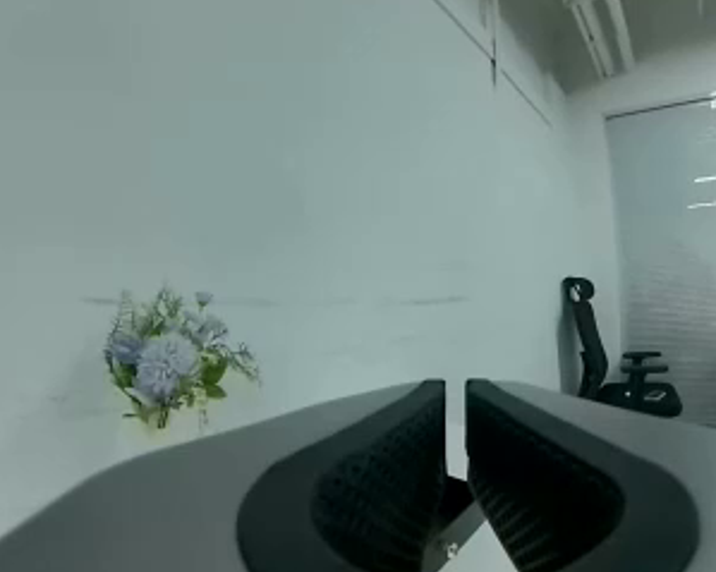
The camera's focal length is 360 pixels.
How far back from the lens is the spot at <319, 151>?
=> Looks like 28.3 in.
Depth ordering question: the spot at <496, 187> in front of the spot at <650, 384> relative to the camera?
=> yes
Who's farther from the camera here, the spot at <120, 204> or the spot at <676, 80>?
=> I'd go with the spot at <676, 80>.
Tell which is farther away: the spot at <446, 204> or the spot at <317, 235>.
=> The more distant is the spot at <446, 204>.
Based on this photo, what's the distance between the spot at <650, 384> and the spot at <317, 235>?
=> approx 81.6 in
